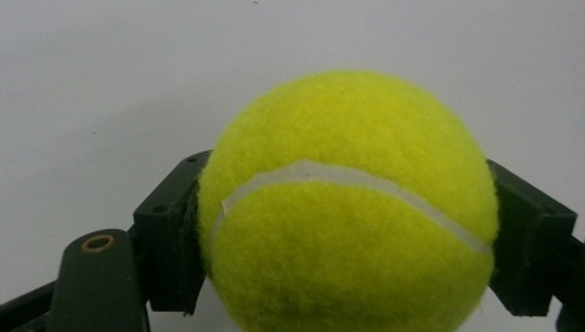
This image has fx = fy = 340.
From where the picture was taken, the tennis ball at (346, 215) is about 5 cm away.
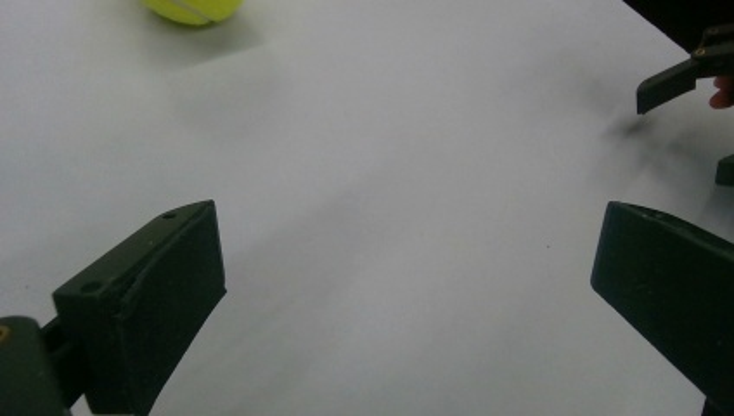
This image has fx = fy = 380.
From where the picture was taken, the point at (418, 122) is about 23 cm away.
